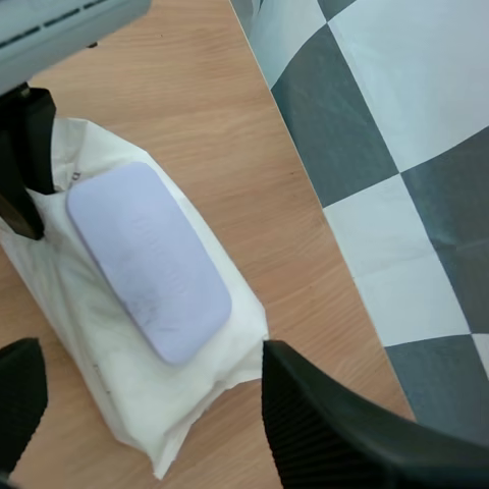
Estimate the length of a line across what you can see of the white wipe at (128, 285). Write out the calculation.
Actual span ≈ 11.8 cm
Endpoints: (57, 333), (210, 230)
Span in pixels = √((210 - 57)² + (333 - 230)²) = 184 px
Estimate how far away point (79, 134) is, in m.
0.256
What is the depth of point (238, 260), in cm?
35.1
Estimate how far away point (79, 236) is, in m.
0.209
